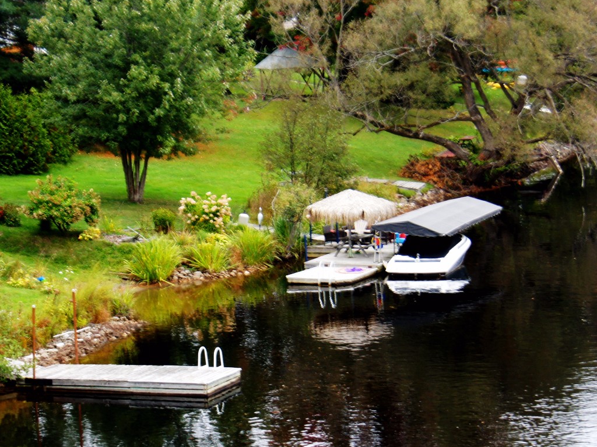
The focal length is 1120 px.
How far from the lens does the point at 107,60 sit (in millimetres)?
44617

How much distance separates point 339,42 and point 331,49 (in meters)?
7.99

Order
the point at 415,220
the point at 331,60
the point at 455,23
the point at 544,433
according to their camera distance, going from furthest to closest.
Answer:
the point at 331,60
the point at 455,23
the point at 415,220
the point at 544,433

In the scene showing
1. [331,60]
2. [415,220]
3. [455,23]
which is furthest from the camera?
[331,60]

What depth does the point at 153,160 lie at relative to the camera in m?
57.3

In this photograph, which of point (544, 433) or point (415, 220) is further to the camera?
point (415, 220)

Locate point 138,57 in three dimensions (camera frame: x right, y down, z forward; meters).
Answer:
(-6.19, -6.40, 43.41)

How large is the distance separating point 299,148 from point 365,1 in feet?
71.2

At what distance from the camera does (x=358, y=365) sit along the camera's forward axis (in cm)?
3038

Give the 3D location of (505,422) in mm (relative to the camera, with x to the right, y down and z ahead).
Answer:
(4745, 4575, 25733)

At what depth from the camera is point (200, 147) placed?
199 feet

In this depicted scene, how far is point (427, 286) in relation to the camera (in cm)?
3934

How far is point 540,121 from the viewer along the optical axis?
55030mm

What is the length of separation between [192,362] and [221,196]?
1644 centimetres

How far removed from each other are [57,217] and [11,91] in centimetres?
1933

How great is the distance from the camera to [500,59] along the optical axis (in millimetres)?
55766

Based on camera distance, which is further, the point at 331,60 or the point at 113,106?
the point at 331,60

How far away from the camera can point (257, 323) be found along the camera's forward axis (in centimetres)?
3486

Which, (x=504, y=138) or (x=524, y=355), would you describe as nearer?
(x=524, y=355)

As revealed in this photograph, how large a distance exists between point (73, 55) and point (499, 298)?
19871 millimetres

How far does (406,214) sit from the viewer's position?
141 feet

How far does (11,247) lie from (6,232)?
1.27 meters

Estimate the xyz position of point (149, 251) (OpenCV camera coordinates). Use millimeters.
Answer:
(-5247, 974, 39368)
